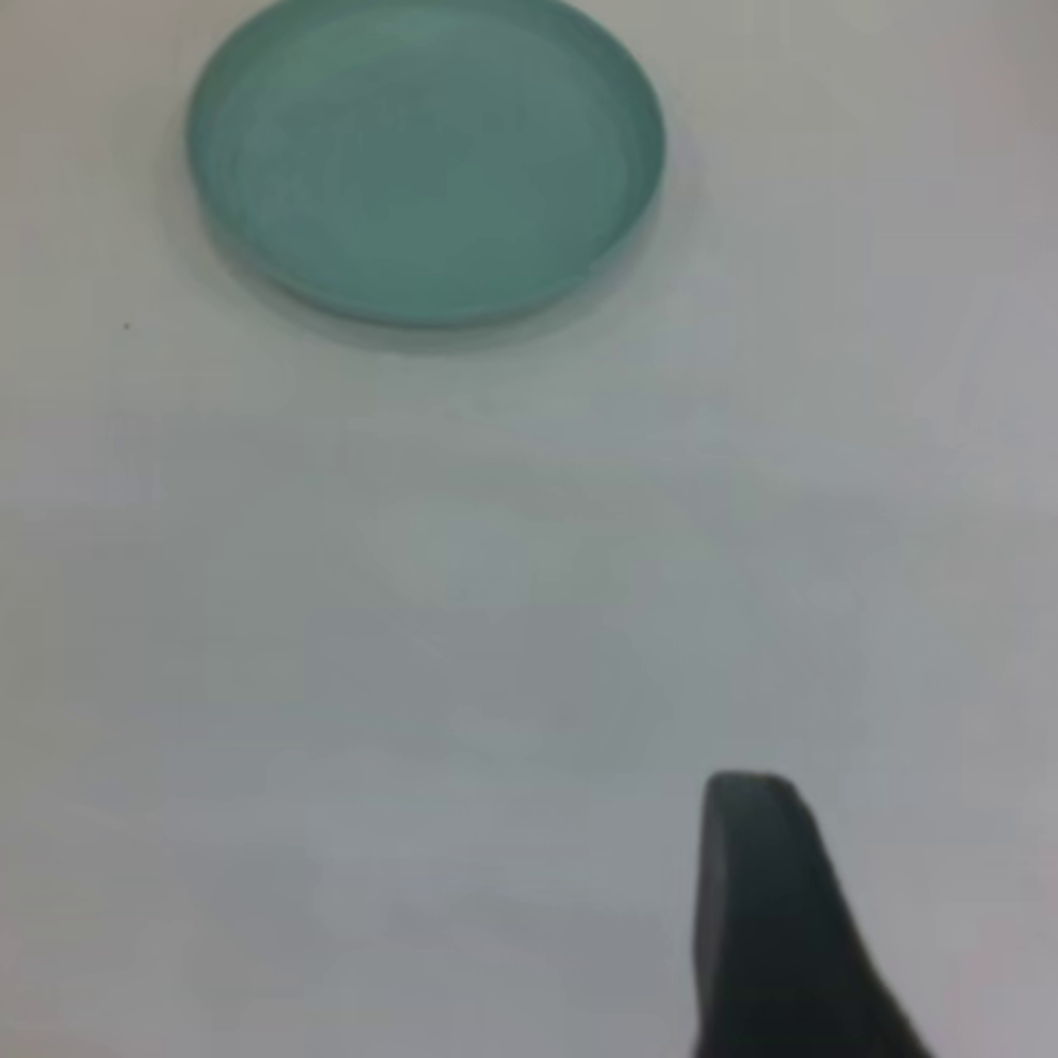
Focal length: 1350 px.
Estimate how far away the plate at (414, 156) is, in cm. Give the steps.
True size: about 19.9 cm
Edges: (190, 158), (663, 158)
Size in pixels = 663 - 190 = 473 px
Distance = focal length * true size / size in pixels = 1350 * 19.9 / 473 = 56.8 cm
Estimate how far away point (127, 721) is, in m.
0.454
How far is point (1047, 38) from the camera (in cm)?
63.6
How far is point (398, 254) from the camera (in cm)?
55.5
